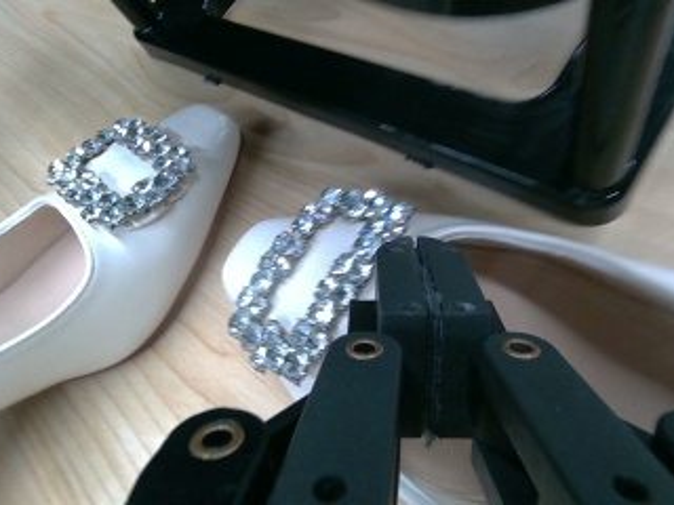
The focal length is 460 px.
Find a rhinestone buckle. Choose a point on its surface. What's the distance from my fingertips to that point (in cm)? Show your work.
Where the fingertips would meet: at (414, 278), depth ≈ 11.2 cm
Rhinestone buckle: at (114, 209), depth ≈ 15.3 cm
Ahead = object depth - fingertip depth = 15.3 - 11.2 = 4.1 cm
Right of the fingertips ≈ -9.7 cm
Down from the fingertips ≈ -2.1 cm
Distance = √(ahead² + right² + down²) = √(4.1² + (-9.7)² + (-2.1)²) = 10.7 cm
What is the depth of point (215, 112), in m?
0.185
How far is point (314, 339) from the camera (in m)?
0.135
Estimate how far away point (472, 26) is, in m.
0.197
